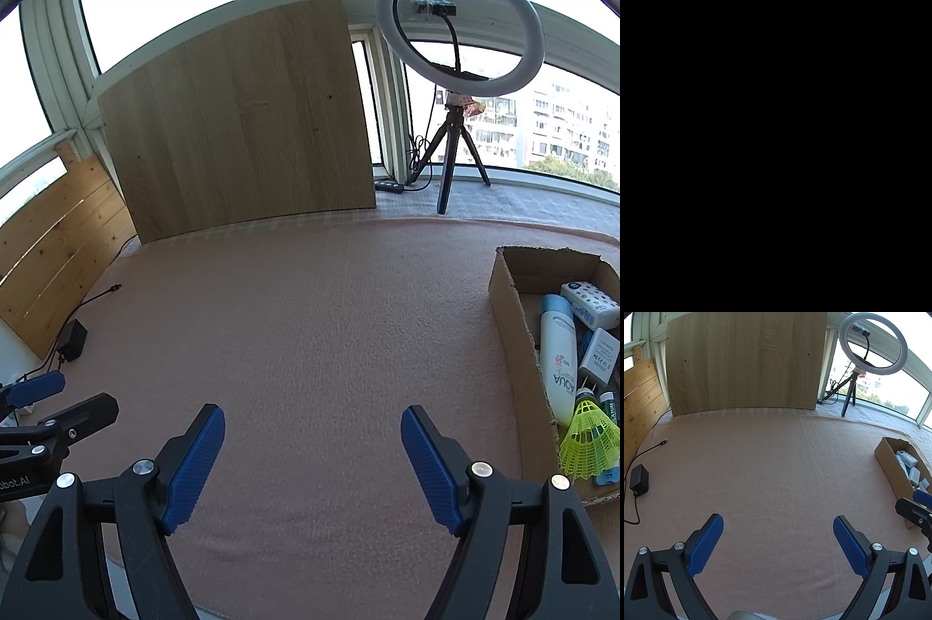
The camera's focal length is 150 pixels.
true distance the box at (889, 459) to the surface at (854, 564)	362 mm.
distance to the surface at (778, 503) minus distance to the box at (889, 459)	-49 mm.
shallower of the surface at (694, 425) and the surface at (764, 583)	The surface at (764, 583).
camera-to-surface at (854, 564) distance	64 mm.
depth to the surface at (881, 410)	639 mm.
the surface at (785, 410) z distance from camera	484 mm.
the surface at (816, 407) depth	522 mm.
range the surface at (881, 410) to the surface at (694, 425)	912 mm.
